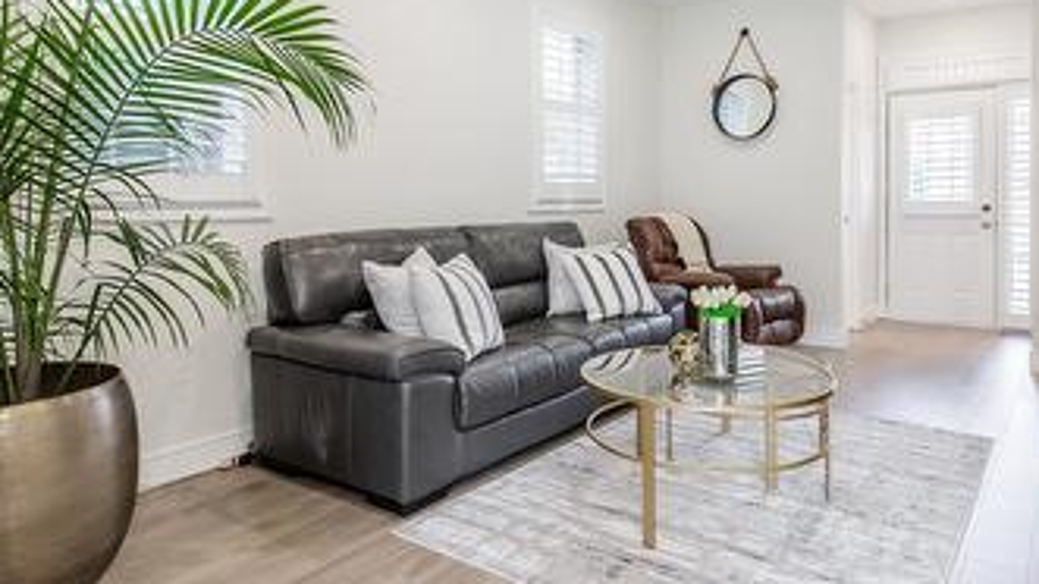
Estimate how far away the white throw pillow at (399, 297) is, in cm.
294.1
